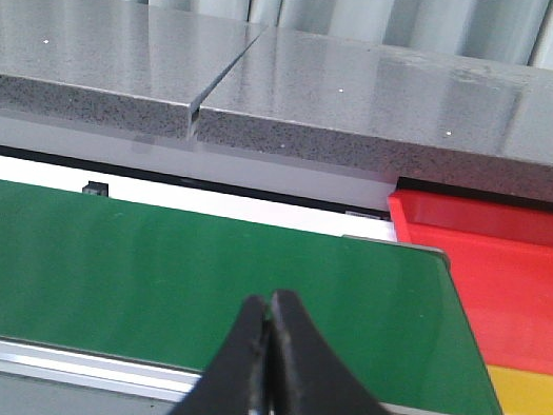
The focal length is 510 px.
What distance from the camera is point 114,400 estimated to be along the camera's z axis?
25.4 cm

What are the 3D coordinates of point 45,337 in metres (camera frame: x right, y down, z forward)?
(-0.111, 0.062, 0.251)

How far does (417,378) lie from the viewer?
10.21 inches

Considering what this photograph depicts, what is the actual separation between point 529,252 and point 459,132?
140 mm

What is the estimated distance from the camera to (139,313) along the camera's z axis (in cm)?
27.3

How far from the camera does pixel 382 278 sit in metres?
0.332

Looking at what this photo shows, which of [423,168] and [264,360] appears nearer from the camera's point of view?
[264,360]

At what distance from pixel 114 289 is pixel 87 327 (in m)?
0.031

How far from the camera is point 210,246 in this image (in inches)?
13.26

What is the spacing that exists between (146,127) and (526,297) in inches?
15.37

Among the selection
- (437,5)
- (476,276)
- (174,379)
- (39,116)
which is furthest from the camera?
(437,5)

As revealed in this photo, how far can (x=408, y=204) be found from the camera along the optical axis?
1.757ft

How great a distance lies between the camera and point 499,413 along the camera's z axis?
24.6cm

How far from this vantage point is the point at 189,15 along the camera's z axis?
101.2 cm

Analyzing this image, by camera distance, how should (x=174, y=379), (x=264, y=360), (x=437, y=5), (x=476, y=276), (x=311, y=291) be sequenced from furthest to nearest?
1. (x=437, y=5)
2. (x=476, y=276)
3. (x=311, y=291)
4. (x=174, y=379)
5. (x=264, y=360)

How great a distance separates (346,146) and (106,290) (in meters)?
0.296

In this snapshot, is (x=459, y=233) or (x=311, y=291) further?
(x=459, y=233)

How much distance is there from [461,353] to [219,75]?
456 mm

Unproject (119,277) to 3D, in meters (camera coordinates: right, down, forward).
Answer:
(-0.090, 0.040, 0.297)

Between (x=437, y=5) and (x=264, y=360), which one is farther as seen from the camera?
(x=437, y=5)

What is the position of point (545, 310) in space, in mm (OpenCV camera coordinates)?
(226, 86, 443)

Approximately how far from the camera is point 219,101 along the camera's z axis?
534mm

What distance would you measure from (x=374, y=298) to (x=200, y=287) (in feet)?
0.340
